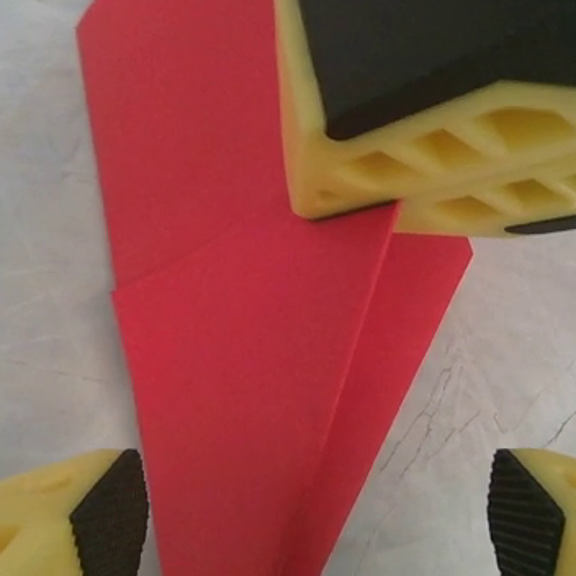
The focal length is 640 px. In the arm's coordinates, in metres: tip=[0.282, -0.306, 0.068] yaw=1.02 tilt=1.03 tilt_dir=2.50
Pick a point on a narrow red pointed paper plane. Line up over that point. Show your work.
Narrow red pointed paper plane: at (256, 387)
Going straight down, the gripper lands at: (293, 516)
Gap right in the image ≈ -0.009 m
Gap up in the image ≈ 0.022 m
Image right, in the arm's axes = (cos(yaw), sin(yaw)) = (cos(1.02), sin(1.02)) = (0.523, 0.852)
Image up, in the arm's axes = (-sin(yaw), cos(yaw)) = (-0.852, 0.523)
Move = gap right × image right + gap up × image up = -0.009 × (0.523, 0.852) + 0.022 × (-0.852, 0.523) = (-0.023, 0.004) m
Goal = tip + move = (0.282, -0.306) + (-0.023, 0.004) = (0.259, -0.302) m
Length of the move = √((-0.023)² + 0.004²) = 0.023 m
Lined up to begin with (within 0.02 m)? 0.023 ≥ 0.02, so no
